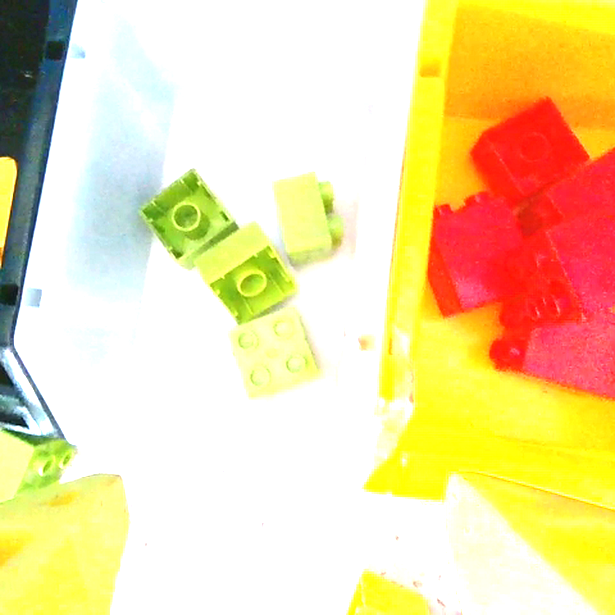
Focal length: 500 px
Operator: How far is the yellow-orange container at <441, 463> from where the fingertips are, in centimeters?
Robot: 10.5 centimetres.
